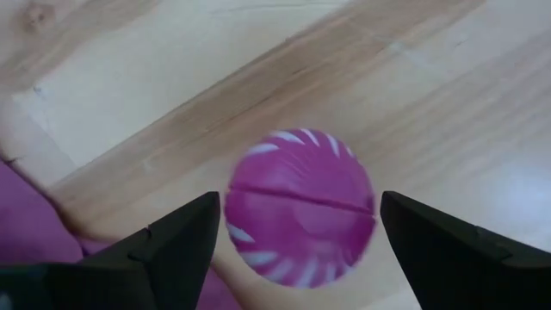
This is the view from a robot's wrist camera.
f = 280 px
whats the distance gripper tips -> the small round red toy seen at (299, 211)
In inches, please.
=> 1.0
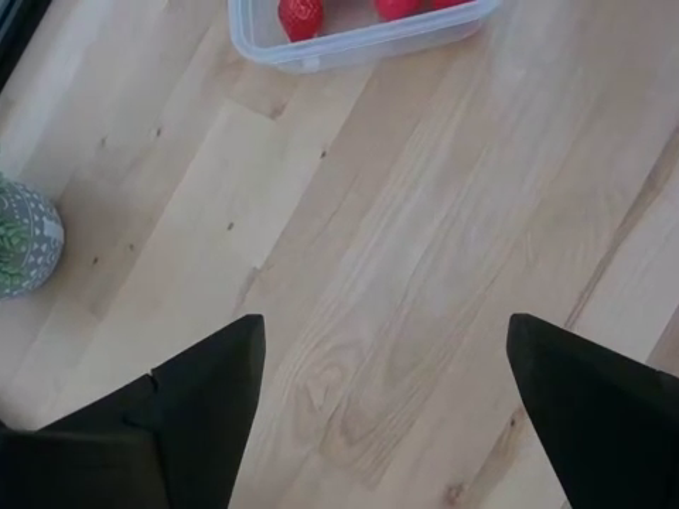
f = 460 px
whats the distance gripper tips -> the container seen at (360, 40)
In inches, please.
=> 8.8
